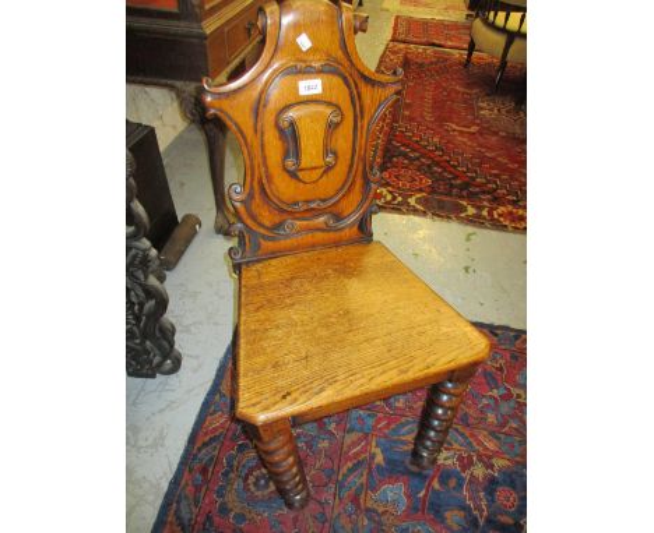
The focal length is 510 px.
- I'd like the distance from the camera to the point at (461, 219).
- 70.9 in.
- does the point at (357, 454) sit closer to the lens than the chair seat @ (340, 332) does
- No.
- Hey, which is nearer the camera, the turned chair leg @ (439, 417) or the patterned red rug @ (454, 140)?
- The turned chair leg.
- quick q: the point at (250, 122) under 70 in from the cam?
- Yes.
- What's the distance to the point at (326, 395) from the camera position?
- 31.5 in.
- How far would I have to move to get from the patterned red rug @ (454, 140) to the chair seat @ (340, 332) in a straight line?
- 65.0 in.
